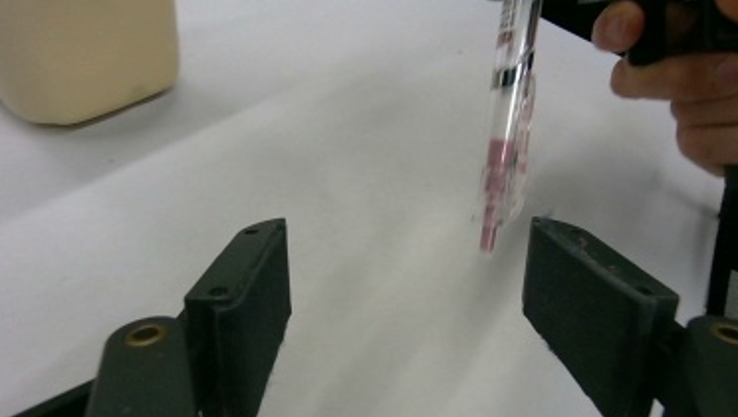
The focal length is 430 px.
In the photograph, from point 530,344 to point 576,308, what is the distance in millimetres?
118

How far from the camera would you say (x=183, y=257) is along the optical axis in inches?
7.09

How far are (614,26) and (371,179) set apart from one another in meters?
0.131

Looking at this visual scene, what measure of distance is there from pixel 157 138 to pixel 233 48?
0.333ft

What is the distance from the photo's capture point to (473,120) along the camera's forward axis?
0.978 ft

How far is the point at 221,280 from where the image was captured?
0.247ft

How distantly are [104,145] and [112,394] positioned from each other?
19.3 cm

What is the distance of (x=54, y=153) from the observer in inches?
7.90

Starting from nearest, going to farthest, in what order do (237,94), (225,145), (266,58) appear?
1. (225,145)
2. (237,94)
3. (266,58)

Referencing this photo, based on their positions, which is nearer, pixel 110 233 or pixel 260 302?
pixel 260 302

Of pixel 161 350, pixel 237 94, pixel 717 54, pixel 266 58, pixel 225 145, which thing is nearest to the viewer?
pixel 161 350

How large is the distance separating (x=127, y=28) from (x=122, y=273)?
11.0 centimetres

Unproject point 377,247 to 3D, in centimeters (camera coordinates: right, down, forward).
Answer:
(0.4, 1.9, 20.7)

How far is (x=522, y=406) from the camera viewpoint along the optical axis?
0.169 meters

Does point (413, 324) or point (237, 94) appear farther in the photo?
point (237, 94)

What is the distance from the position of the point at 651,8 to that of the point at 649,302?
0.165 metres

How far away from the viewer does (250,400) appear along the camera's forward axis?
7.5 cm

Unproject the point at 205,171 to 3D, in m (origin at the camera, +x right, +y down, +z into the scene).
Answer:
(-0.081, -0.018, 0.214)

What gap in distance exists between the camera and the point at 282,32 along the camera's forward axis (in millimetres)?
320

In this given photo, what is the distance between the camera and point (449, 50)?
0.358 meters

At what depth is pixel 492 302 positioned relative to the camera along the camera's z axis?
0.655 ft

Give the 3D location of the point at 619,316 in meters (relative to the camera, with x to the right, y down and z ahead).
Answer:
(0.043, 0.018, 0.072)
